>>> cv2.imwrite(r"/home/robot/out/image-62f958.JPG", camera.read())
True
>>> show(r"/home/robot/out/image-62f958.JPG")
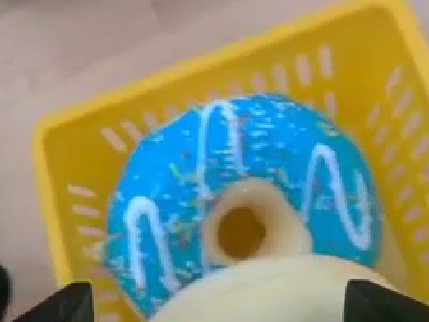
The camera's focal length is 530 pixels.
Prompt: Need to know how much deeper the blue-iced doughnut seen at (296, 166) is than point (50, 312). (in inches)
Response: 2.7 inches.

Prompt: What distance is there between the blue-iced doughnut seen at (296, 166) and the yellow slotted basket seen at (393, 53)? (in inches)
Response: 1.7 inches.

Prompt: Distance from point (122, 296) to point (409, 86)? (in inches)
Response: 4.2 inches.

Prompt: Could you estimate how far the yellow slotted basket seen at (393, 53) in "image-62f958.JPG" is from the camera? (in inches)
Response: 6.3 inches.

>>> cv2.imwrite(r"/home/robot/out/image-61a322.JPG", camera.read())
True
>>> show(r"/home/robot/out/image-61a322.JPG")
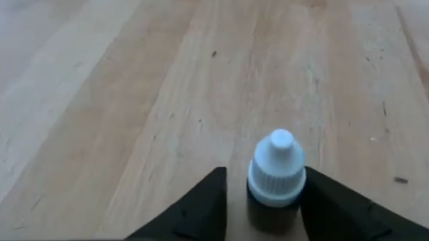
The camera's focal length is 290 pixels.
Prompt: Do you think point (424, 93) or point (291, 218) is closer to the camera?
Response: Point (291, 218).

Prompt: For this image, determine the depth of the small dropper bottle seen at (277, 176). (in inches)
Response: 3.2 inches.

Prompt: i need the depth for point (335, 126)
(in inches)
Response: 5.3 inches.

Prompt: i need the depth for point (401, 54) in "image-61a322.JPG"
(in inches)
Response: 6.4 inches.

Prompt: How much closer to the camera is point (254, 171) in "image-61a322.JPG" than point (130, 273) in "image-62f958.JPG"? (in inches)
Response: 2.6 inches.

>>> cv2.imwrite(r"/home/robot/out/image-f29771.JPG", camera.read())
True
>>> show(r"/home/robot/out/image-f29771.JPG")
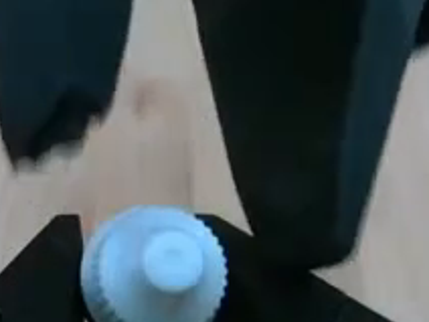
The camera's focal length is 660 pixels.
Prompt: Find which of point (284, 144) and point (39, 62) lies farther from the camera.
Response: Point (284, 144).

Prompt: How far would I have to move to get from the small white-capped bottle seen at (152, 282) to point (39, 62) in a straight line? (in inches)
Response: 1.3 inches.

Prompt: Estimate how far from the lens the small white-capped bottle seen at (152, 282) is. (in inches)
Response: 3.3 inches.

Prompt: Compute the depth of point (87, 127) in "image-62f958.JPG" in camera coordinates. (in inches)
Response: 6.9 inches.

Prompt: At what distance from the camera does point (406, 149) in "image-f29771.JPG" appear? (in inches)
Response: 14.2 inches.

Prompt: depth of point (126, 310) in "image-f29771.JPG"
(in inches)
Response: 3.3 inches.

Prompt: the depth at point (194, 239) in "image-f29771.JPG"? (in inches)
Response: 3.5 inches.

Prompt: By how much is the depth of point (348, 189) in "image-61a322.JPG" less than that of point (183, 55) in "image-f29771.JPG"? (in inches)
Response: 11.2 inches.

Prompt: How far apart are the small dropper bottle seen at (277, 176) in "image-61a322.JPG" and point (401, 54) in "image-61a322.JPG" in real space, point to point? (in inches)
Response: 5.3 inches.

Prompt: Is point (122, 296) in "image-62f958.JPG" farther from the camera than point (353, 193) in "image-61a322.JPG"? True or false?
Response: True.

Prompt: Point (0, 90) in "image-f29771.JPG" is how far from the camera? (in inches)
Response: 2.8 inches.

